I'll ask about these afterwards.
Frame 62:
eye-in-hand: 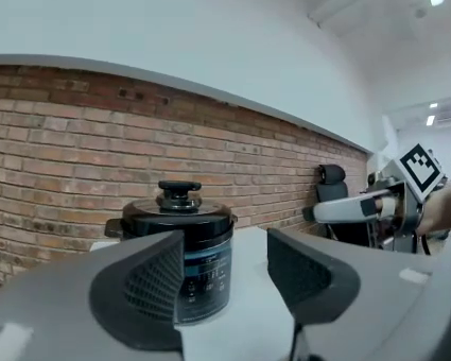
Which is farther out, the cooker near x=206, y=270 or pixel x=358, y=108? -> pixel x=358, y=108
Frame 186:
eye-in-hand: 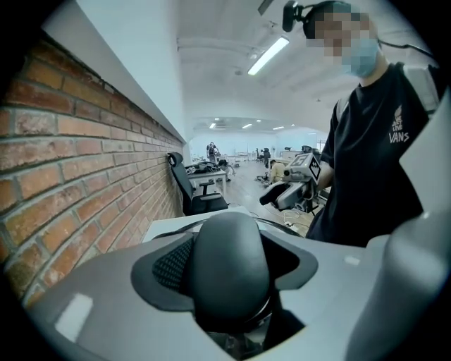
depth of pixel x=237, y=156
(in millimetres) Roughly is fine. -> 5687
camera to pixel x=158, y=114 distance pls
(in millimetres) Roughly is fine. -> 602
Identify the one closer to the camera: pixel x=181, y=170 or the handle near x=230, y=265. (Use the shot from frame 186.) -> handle near x=230, y=265
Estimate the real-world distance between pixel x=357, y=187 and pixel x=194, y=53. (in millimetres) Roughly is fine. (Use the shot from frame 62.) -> 2458
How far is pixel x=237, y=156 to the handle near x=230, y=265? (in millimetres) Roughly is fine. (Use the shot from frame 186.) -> 5817
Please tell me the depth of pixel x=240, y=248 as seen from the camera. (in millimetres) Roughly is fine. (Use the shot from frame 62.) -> 651
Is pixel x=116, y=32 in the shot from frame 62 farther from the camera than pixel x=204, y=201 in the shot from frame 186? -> no
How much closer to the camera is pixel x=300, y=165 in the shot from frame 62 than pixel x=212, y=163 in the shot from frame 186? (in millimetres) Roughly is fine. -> 1012
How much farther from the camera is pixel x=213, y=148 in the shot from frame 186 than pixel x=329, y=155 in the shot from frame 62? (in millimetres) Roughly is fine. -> 3290
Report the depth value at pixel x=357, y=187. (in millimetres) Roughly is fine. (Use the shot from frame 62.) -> 1865
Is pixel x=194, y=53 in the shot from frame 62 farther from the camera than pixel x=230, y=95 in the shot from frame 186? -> no
